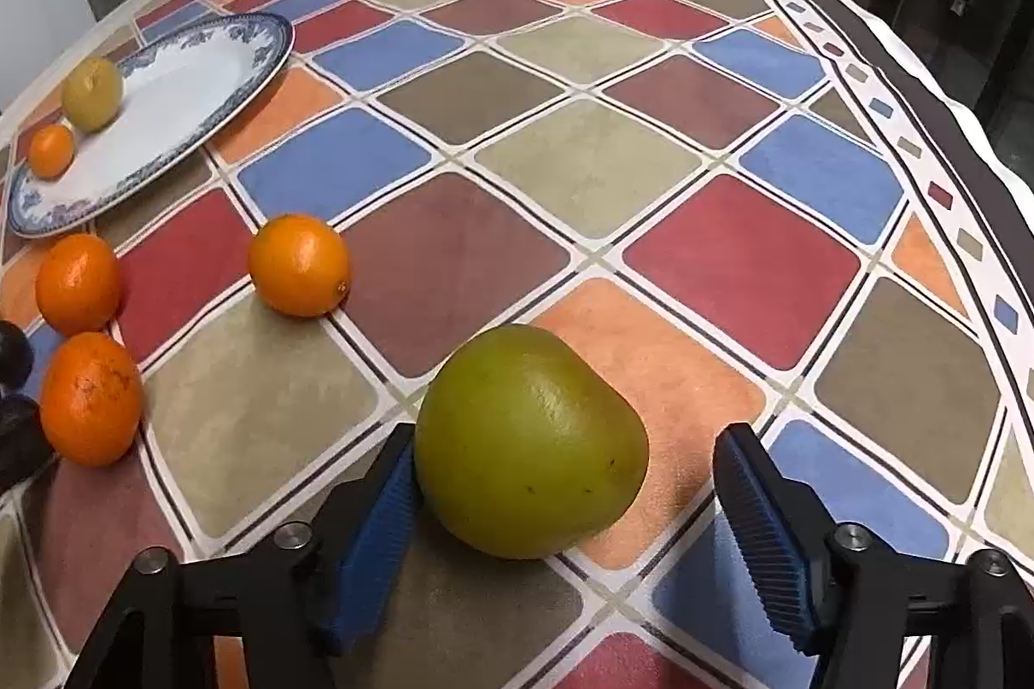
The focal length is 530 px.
To get to the blue-rimmed white plate at (182, 85), which way along the depth axis does the small orange at (296, 259) move, closer to the camera or farther from it? Answer: farther
The small orange at (296, 259): which way does the large green fruit at (533, 455) have to move to get there, right or left? Answer: left
Given a 2 cm finger opening, is the large green fruit at (533, 455) narrow enough? Answer: Nope
To reach the large green fruit at (533, 455), does the blue-rimmed white plate at (182, 85) need to go left or right, judging by the image? Answer: right
In the picture, does the path from the blue-rimmed white plate at (182, 85) to the large green fruit at (533, 455) go down or up? Answer: down
To get to the large green fruit at (533, 455), which way along the depth axis does the small orange at (296, 259) move, closer to the camera or farther from it? Answer: closer
